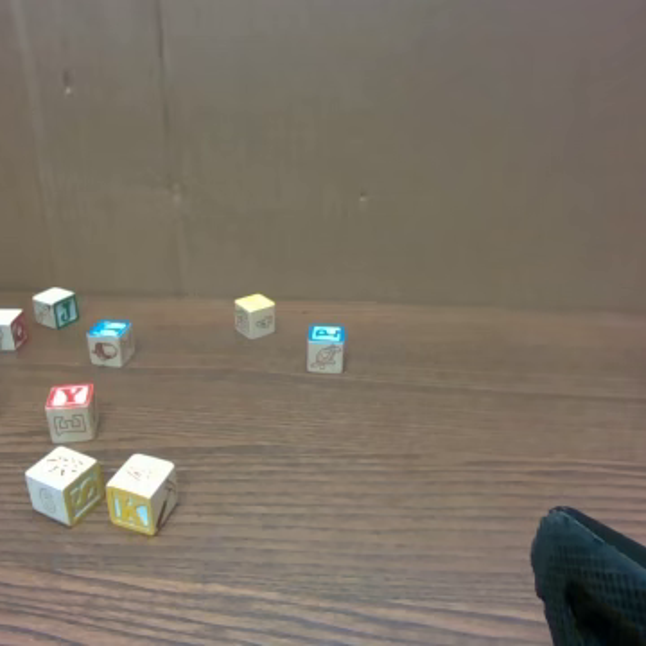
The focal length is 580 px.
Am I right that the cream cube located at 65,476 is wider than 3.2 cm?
Yep.
